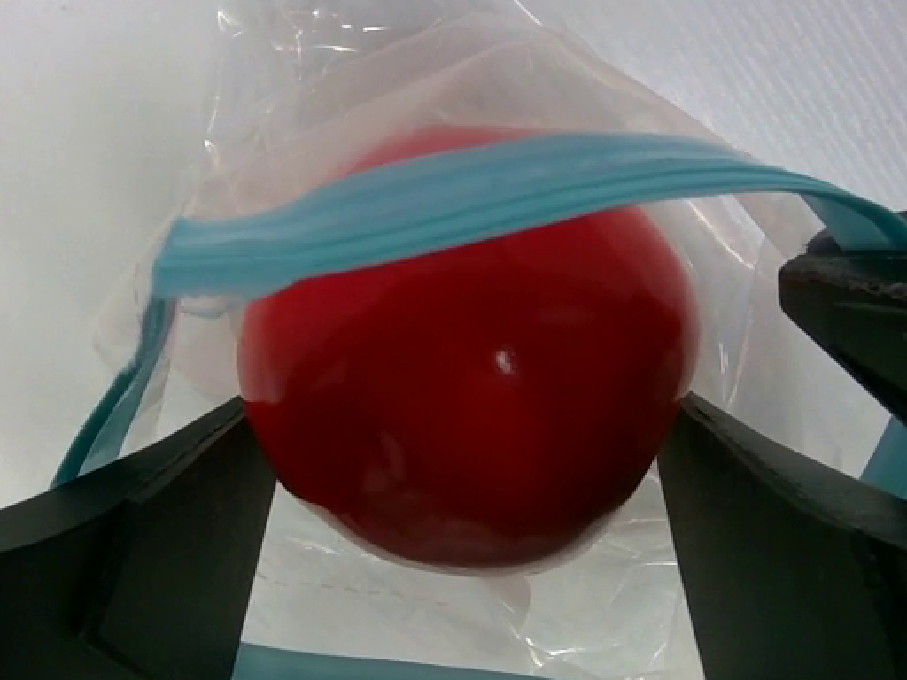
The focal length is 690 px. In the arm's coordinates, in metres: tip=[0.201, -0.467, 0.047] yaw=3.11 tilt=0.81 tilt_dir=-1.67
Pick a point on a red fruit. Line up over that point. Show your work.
Red fruit: at (466, 402)
Going straight down, the gripper lands at: (467, 403)
Error right in the picture ≈ -0.002 m
Error up in the picture ≈ 0.009 m
Picture right, in the arm's axes = (cos(yaw), sin(yaw)) = (cos(3.11), sin(3.11)) = (-1.000, 0.032)
Picture up, in the arm's axes = (-sin(yaw), cos(yaw)) = (-0.032, -1.000)
Move = error right · picture right + error up · picture up = -0.002 · (-1.000, 0.032) + 0.009 · (-0.032, -1.000) = (0.002, -0.009) m
New position = tip + move = (0.201, -0.467) + (0.002, -0.009) = (0.203, -0.476) m
Distance to move = √(0.002² + (-0.009)²) = 0.009 m
Already lined up (within 0.02 m)? 0.009 < 0.02, so yes
